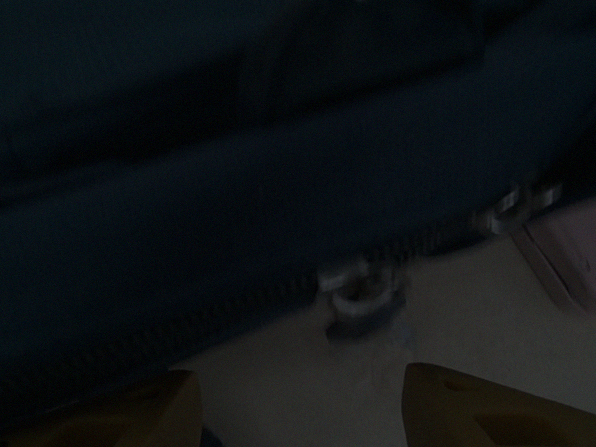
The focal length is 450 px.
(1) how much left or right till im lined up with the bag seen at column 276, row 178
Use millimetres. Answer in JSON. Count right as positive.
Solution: {"right_mm": -3}
